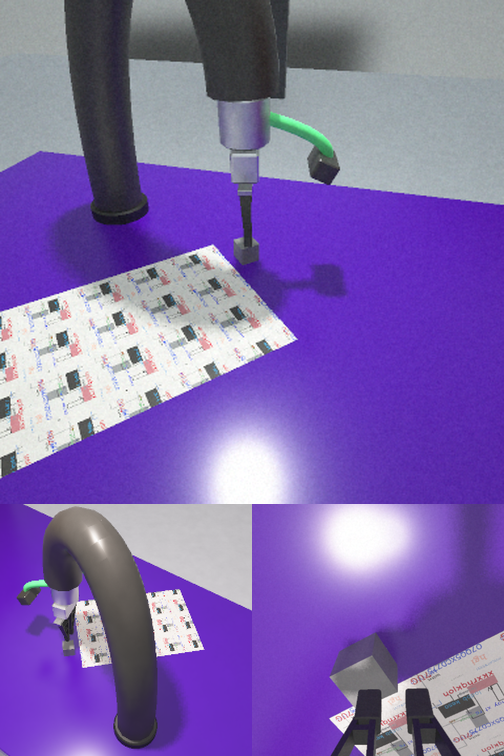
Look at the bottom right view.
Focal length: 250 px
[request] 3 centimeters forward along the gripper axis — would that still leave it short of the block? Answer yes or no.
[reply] No.
